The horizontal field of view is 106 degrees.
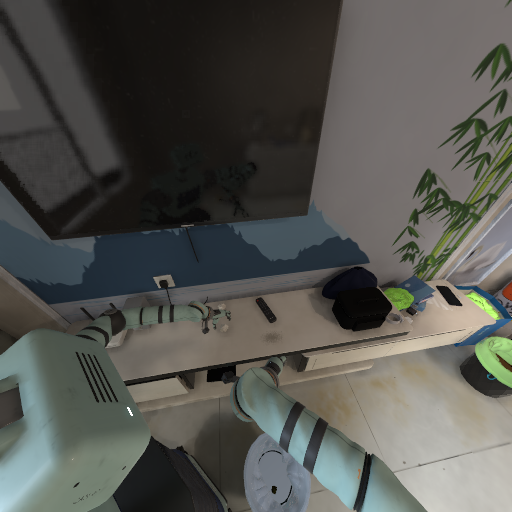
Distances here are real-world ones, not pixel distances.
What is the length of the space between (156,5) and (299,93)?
36.1cm

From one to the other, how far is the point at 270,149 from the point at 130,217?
0.534m

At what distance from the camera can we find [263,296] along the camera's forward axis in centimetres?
115.6

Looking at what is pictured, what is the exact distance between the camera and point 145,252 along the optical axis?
0.865 metres

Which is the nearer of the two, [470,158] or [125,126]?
[125,126]

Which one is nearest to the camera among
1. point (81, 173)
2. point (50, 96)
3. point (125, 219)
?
point (50, 96)

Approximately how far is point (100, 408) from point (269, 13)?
2.497 feet

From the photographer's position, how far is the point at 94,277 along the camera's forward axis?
2.983 feet

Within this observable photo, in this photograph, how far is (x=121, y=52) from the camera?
0.434 m

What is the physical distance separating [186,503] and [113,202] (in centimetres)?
82.5

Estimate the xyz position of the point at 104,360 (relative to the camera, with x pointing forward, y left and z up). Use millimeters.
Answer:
(262, 207, -143)

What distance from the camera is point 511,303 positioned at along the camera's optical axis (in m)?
1.445

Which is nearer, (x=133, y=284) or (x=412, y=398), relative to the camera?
(x=133, y=284)

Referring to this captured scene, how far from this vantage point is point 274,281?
1128mm

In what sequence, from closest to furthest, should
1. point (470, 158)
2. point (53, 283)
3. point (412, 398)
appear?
point (470, 158) → point (53, 283) → point (412, 398)

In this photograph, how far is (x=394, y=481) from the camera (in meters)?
0.246

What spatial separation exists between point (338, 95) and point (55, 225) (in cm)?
103.2

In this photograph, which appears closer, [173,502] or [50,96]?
[173,502]

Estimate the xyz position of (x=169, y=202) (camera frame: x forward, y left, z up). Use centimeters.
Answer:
(66.5, 30.0, 18.6)

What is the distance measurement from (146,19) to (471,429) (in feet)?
6.813

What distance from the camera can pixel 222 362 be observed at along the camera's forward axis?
874 millimetres

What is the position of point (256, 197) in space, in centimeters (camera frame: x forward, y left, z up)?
(70.2, -0.2, 21.5)

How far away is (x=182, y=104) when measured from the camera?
1.663 ft
